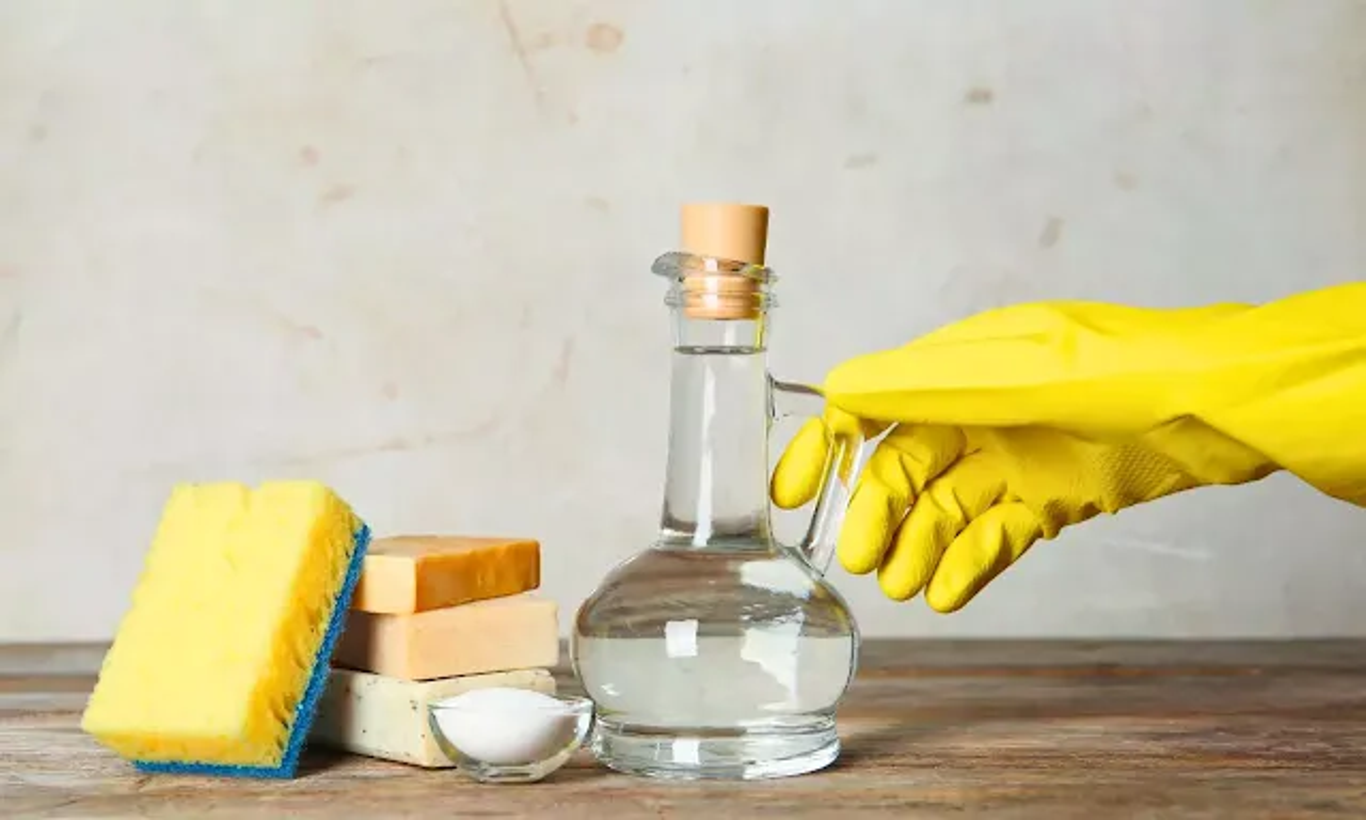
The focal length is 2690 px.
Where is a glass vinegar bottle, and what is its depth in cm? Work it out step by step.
Pixel: (718, 560)
Opposite edges: (713, 778), (731, 206)
Span in the image = sqrt((731 - 713)^2 + (778 - 206)^2) = 572 px
Real span ≈ 20.3 cm
Depth = focal length * real span / span in the image = 2690 * 20.3 / 572 = 95.5 cm
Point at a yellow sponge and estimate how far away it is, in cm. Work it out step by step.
Pixel: (229, 631)
Opposite edges: (154, 769), (308, 481)
Span in the image = sqrt((308 - 154)^2 + (769 - 481)^2) = 327 px
Real span ≈ 11.8 cm
Depth = focal length * real span / span in the image = 2690 * 11.8 / 327 = 97.1 cm
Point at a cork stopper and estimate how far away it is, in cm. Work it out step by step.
Pixel: (726, 246)
Opposite edges: (720, 319), (726, 203)
Span in the image = sqrt((726 - 720)^2 + (319 - 203)^2) = 116 px
Real span ≈ 4.1 cm
Depth = focal length * real span / span in the image = 2690 * 4.1 / 116 = 95.1 cm
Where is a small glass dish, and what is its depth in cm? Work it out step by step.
Pixel: (511, 735)
Opposite edges: (434, 737), (592, 731)
Span in the image = sqrt((592 - 434)^2 + (737 - 731)^2) = 158 px
Real span ≈ 5.6 cm
Depth = focal length * real span / span in the image = 2690 * 5.6 / 158 = 95.3 cm
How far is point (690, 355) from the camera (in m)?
0.965
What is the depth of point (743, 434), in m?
0.963
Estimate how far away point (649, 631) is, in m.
0.944
